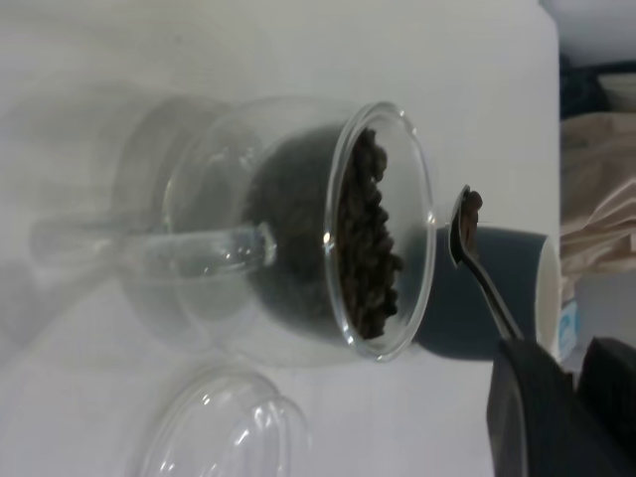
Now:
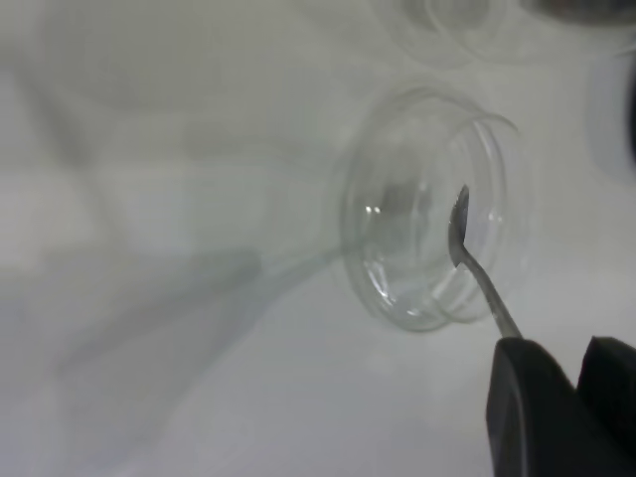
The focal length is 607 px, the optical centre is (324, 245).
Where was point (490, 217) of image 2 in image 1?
[281, 447]
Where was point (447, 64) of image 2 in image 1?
[226, 337]
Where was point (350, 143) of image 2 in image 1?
[133, 449]
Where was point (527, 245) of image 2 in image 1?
[319, 455]
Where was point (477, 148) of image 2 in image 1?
[262, 394]
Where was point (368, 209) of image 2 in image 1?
out of view
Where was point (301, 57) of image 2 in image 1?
[76, 396]
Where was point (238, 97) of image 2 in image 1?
[11, 461]
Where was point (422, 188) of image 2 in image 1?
[211, 455]
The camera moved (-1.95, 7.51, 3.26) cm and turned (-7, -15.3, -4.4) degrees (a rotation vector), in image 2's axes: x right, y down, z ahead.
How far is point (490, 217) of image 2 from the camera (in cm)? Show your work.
Same point in image 1: (281, 447)
Lens distortion: small
With the camera's turn undone = (281, 447) rotated by (7, 15.3, 4.4) degrees = (431, 372)
Disparity in y = 372 - 217 = 155 px
Pixels from centre = 372 - 245 = 127 px
Depth = (focal length * move down - pixels from centre * move ahead) / disparity = (607 * 7.51 - 127 * 3.26) / 155 = (4558.57 - 414.02) / 155 = 4144.55 / 155 = 26.7 cm
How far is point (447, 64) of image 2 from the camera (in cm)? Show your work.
Same point in image 1: (226, 337)
Lens distortion: small
With the camera's turn undone = (226, 337) rotated by (7, 15.3, 4.4) degrees = (386, 260)
Disparity in y = 260 - 64 = 196 px
Pixels from centre = 260 - 245 = 15 px
Depth = (focal length * move down - pixels from centre * move ahead) / disparity = (607 * 7.51 - 15 * 3.26) / 196 = (4558.57 - 48.9) / 196 = 4509.67 / 196 = 23.0 cm
